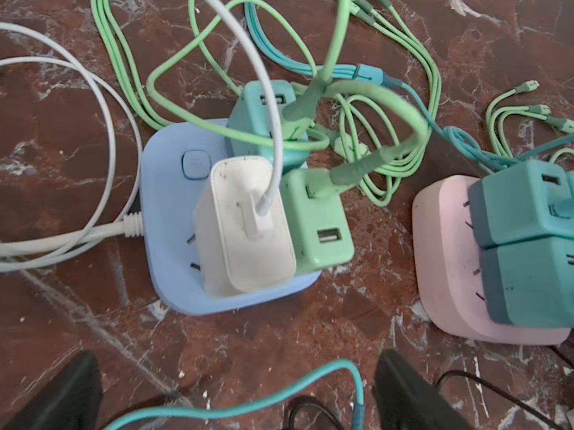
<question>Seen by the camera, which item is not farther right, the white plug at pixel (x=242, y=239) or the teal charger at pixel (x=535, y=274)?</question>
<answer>The white plug</answer>
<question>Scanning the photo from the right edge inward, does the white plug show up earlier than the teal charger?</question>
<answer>No</answer>
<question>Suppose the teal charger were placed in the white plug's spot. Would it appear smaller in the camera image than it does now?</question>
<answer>No</answer>
